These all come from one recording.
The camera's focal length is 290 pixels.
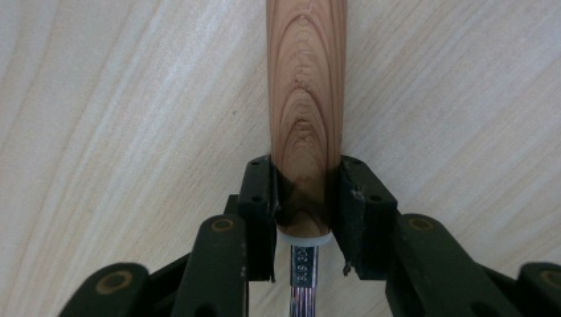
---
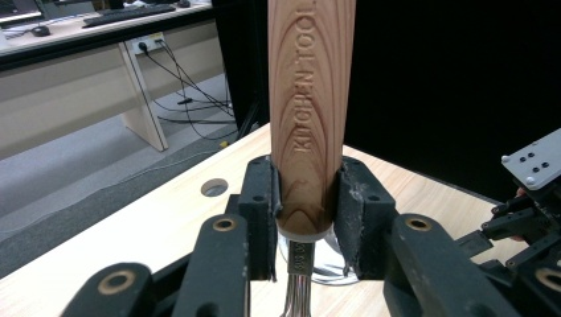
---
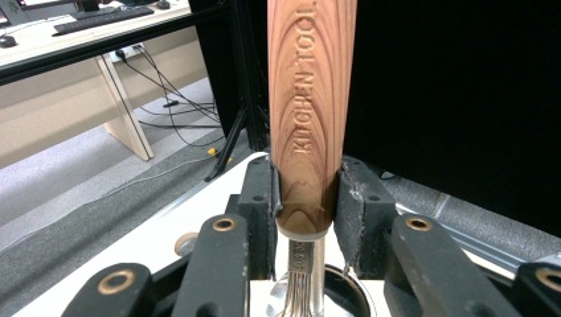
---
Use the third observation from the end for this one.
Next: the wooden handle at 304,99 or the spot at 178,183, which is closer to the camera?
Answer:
the wooden handle at 304,99
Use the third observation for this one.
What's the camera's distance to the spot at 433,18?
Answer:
84.0 centimetres
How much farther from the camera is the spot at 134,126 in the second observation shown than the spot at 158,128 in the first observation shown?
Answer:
175.5 centimetres
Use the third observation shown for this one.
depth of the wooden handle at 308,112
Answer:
8.6 centimetres
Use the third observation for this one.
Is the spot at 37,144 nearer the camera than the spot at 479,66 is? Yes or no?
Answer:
no
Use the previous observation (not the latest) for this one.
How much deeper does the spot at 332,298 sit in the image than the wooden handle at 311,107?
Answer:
26.8 centimetres
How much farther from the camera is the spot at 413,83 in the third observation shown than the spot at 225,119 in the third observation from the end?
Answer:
83.9 centimetres
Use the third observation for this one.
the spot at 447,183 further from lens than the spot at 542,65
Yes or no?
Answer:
yes
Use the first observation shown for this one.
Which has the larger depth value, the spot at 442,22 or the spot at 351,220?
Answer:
the spot at 442,22
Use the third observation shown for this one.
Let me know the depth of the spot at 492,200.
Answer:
104.1 centimetres
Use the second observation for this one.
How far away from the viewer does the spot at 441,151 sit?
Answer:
113.2 centimetres
